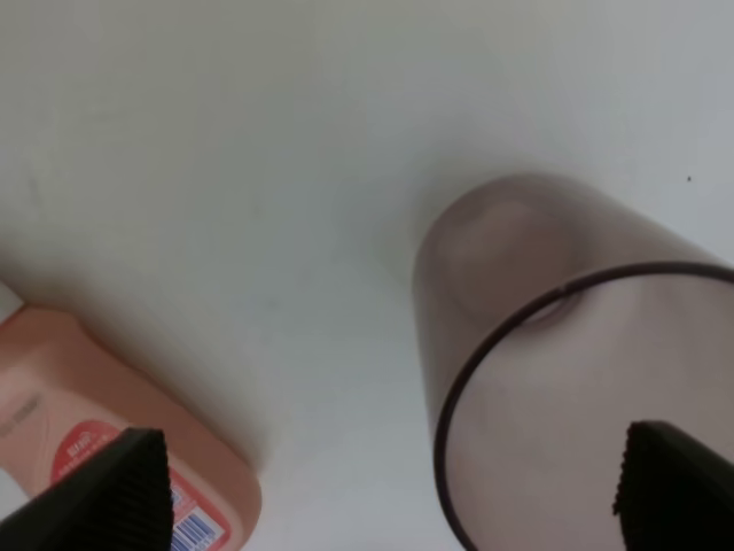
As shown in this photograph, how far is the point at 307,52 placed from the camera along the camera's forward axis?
0.184m

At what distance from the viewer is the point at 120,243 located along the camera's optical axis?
19.8cm

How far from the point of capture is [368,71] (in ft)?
0.607

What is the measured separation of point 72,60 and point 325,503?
0.149 m

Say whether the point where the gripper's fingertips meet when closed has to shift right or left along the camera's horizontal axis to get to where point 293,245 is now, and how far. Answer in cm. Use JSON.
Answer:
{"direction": "left", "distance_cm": 2.6}

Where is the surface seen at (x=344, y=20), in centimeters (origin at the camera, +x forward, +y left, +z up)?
(18.1, 0.7, 6.3)

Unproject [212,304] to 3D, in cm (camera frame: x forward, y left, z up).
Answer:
(20.5, 4.6, -1.0)

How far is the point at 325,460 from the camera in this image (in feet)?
0.728

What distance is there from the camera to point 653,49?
18.4 centimetres

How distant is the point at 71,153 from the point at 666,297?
16.3 centimetres

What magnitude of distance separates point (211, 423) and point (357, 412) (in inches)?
1.75

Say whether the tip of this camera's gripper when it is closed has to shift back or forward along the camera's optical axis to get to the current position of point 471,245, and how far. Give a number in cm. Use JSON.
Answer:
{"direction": "forward", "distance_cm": 6.7}

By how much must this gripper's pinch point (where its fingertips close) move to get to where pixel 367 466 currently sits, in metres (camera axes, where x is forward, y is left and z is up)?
(0.099, 0.005, -0.032)

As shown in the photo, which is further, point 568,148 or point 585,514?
point 568,148

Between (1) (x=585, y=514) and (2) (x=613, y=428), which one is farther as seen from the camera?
(2) (x=613, y=428)

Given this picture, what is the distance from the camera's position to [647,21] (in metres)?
0.182

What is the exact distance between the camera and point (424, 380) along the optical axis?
0.211 m

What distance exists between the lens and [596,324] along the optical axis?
0.669 feet

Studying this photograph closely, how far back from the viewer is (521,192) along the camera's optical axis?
7.51 inches

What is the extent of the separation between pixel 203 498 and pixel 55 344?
5.7 cm

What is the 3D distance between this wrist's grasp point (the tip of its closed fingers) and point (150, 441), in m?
0.040

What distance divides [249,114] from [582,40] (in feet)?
0.289

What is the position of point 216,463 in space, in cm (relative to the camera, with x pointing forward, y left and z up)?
(20.1, 4.4, -5.5)

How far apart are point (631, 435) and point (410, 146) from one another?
10.0cm

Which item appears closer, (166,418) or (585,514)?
(585,514)
